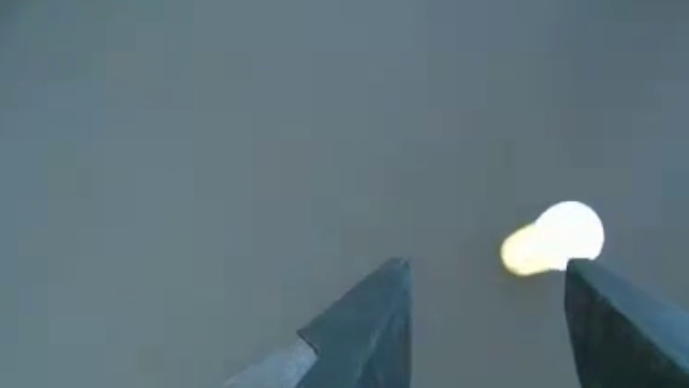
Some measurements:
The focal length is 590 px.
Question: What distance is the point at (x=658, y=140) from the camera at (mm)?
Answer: Roughly 309 mm.

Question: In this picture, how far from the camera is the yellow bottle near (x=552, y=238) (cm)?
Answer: Roughly 23.4 cm.

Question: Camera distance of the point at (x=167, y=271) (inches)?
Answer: Roughly 11.2 in.

